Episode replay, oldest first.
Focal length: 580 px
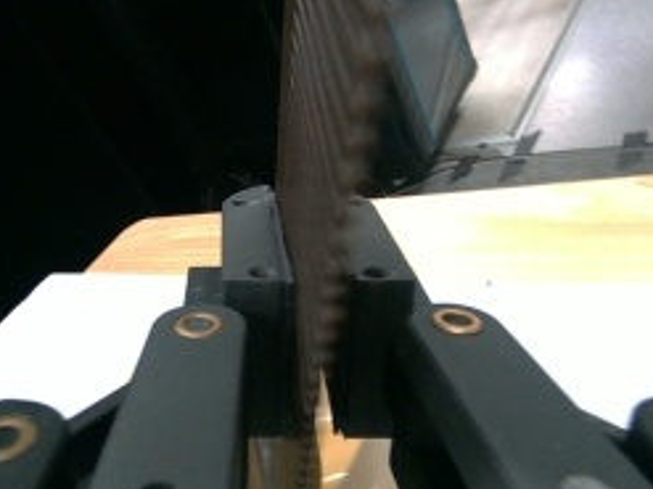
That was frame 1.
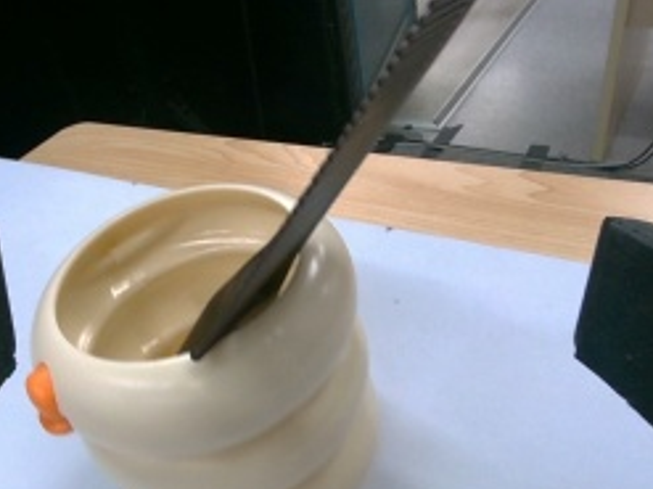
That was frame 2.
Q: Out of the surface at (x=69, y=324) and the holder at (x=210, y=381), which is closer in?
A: Between the surface at (x=69, y=324) and the holder at (x=210, y=381), the one closer to the camera is the holder at (x=210, y=381).
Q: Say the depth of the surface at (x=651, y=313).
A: From the look of it, the surface at (x=651, y=313) is 8.5 centimeters from the camera.
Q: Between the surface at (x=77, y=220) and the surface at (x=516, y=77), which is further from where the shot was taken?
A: Of the pair the surface at (x=516, y=77) and the surface at (x=77, y=220), the one farther out is the surface at (x=516, y=77).
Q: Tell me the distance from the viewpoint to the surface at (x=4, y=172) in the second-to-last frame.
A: The depth of the surface at (x=4, y=172) in the second-to-last frame is 108.9 centimeters.
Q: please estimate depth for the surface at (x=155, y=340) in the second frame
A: Along the camera's viewing axis, the surface at (x=155, y=340) in the second frame is 20.3 centimeters out.
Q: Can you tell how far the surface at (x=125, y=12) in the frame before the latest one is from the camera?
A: The surface at (x=125, y=12) in the frame before the latest one is at a depth of 116.7 centimeters.
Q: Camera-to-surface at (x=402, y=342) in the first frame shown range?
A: Measured from the camera, the surface at (x=402, y=342) in the first frame shown is 8.0 centimeters away.
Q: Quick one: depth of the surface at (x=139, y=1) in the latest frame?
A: The depth of the surface at (x=139, y=1) in the latest frame is 125.1 centimeters.
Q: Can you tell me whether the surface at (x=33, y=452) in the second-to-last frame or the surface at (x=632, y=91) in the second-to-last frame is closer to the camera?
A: Weighing the surface at (x=33, y=452) in the second-to-last frame against the surface at (x=632, y=91) in the second-to-last frame for camera distance, the nearer is the surface at (x=33, y=452) in the second-to-last frame.
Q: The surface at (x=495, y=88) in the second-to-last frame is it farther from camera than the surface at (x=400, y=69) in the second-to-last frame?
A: yes
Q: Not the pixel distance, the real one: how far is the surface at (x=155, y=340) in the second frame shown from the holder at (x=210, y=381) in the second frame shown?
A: The estimated distance from the holder at (x=210, y=381) in the second frame shown to the surface at (x=155, y=340) in the second frame shown is 7.0 centimeters.
